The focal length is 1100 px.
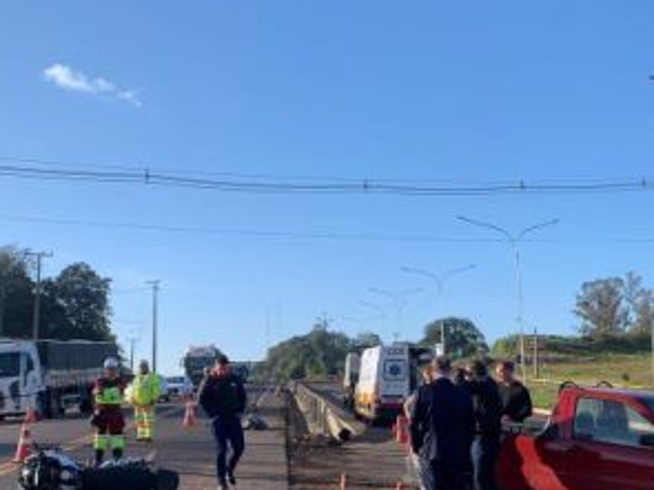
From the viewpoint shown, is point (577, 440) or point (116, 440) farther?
point (116, 440)

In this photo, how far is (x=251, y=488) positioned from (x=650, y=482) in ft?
19.3

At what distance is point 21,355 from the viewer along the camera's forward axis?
3743cm

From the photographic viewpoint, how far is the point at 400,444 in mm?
27163

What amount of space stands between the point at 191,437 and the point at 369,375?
1324 cm

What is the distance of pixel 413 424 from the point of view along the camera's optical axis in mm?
10550

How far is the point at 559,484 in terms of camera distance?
11603 mm

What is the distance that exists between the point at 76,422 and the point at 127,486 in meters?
23.9

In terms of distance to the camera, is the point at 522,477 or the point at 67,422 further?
the point at 67,422

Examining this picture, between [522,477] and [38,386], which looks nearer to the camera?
[522,477]

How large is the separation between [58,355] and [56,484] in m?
32.2

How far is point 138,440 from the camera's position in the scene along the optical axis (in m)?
23.7

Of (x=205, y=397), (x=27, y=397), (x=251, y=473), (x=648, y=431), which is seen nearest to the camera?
(x=648, y=431)

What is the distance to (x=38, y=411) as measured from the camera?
3929cm

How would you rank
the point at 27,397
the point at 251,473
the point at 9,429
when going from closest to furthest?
the point at 251,473 < the point at 9,429 < the point at 27,397

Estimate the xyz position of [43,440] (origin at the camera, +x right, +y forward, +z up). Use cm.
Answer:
(-642, 2488, -442)

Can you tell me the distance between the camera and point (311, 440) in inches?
1150

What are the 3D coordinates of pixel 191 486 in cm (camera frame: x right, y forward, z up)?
(-184, 1497, -330)

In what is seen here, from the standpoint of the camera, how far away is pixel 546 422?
40.7 ft

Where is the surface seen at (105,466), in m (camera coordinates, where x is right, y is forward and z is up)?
(-2.44, 12.10, -2.44)

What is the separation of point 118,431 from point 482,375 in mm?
6335

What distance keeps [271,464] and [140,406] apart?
4029 millimetres

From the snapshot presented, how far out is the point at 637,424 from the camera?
1120 centimetres
